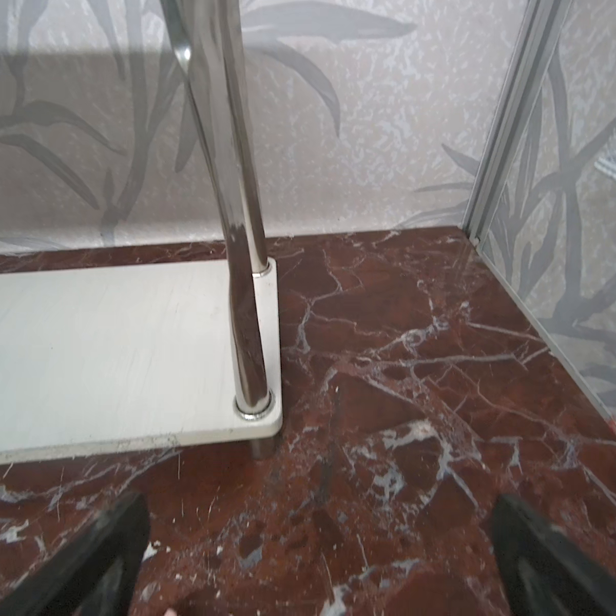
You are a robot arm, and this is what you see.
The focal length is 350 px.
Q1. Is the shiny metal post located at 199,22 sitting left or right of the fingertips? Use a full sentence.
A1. In the photo, the shiny metal post located at 199,22 is found to the left of the gripper.

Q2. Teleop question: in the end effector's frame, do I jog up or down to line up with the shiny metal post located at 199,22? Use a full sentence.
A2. For pointing at the shiny metal post located at 199,22, the required vertical shift in the tool frame is up.

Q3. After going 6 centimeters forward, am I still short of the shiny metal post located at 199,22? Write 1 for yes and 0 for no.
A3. 1

